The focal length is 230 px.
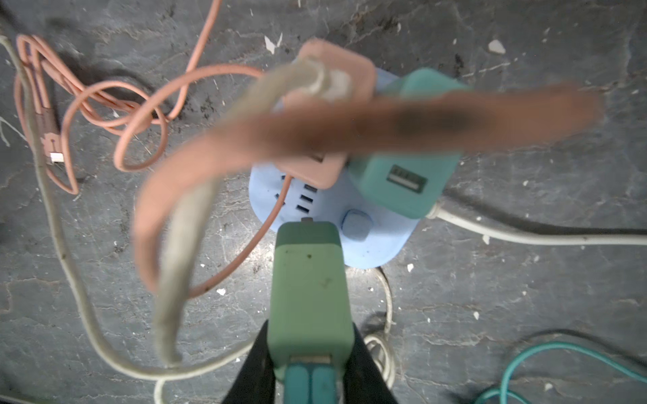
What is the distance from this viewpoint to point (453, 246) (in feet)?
0.505

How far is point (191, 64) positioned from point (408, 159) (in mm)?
129

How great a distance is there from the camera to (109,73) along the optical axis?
16.1 centimetres

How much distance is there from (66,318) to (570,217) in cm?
45.0

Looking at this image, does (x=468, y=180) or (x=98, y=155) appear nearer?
(x=468, y=180)

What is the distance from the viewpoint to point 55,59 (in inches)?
5.53

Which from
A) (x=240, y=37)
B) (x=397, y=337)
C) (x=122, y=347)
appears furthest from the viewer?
(x=122, y=347)

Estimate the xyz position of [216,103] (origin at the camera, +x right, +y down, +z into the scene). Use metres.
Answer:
(-0.065, -0.063, 0.154)

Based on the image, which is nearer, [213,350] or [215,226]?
[215,226]

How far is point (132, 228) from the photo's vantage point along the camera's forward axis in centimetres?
19.6

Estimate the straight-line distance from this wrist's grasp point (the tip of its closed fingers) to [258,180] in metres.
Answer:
0.079

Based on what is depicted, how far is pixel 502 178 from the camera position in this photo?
13.8cm

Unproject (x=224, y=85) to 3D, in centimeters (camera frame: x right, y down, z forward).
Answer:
(-5.7, -7.2, 15.0)

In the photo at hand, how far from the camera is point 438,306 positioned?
6.61 inches

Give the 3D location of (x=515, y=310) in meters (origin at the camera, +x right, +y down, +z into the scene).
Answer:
(0.144, 0.071, 0.159)

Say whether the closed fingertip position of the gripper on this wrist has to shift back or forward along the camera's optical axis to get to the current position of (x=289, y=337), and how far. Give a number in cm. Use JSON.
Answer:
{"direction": "back", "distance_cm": 2.9}

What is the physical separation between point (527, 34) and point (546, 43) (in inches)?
0.41

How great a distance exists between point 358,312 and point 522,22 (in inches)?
7.63

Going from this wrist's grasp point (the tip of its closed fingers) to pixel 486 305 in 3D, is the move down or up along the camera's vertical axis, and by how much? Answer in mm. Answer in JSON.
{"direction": "down", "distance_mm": 18}

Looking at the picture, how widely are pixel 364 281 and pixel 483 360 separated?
0.109 m

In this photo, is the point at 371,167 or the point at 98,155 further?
the point at 98,155

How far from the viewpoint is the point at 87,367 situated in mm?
263

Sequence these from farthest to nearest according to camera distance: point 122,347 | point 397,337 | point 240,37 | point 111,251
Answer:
point 122,347 → point 111,251 → point 397,337 → point 240,37

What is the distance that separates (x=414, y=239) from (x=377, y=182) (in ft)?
0.334

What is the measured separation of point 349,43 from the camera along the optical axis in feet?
0.431

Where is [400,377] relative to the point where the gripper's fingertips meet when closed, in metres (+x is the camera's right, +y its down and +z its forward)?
(0.075, 0.087, 0.095)

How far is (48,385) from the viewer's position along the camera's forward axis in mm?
289
